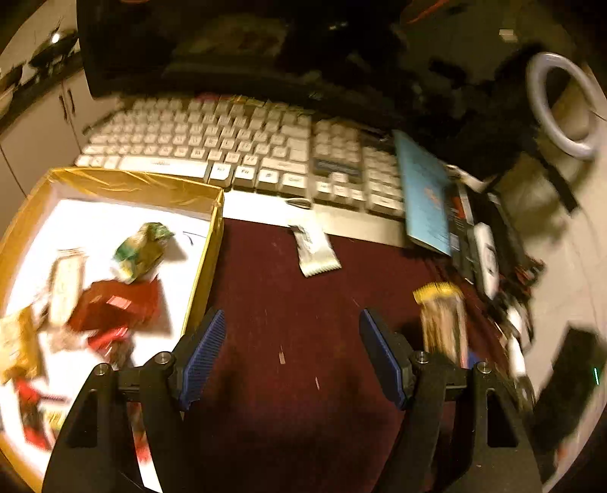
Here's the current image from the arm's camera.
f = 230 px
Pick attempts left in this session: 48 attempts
Question: Can you tell me whether the spot at (185, 96) or the spot at (239, 384) is closer to the camera?
Answer: The spot at (239, 384).

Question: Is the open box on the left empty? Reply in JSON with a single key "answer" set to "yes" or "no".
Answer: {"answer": "no"}

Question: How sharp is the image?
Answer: Somewhat soft and blurry

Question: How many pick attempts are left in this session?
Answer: There are 48 attempts left in this session.

Question: Along the camera's viewing axis, how much farther is the spot at (374, 142) than the gold-rimmed box @ (207, 266)? No need to be exact.
Answer: 13 centimeters.

Question: quick q: the spot at (269, 396) farther from cam than the spot at (434, 365)? (Y/N)
Answer: Y.

Question: Is the spot at (203, 296) nearer than 30 centimeters to the camera or not? (Y/N)
Answer: Y.

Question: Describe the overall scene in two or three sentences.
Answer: A two-fingered gripper is held over a desk with a dark reddish surface, with a light-coloured keyboard and a dark screen at the back. On the left is an open box with a white inside and a gold edge, holding several wrapped items that look like sweets. A small pale packet lies near the keyboard, and a yellow-ended packet and assorted clutter are on the right.

